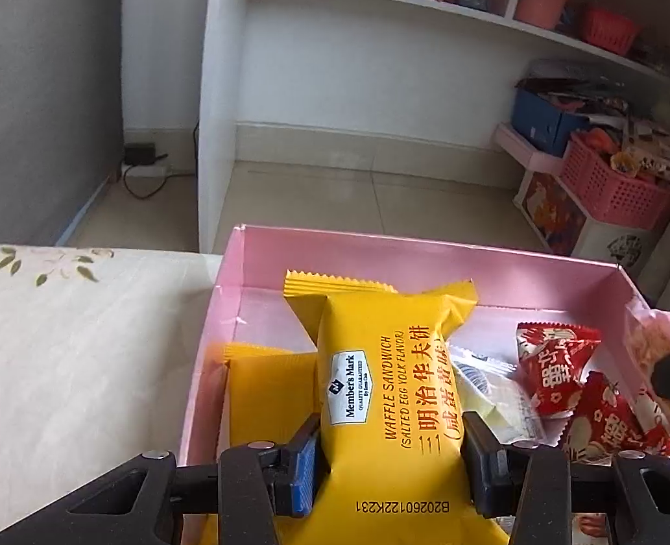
The point at (418,355) sits 12.9 centimeters from the camera.
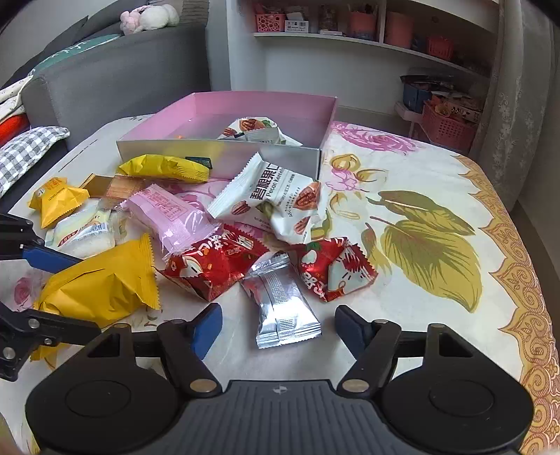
The point at (285,186) sits 18.6 centimeters from the camera.
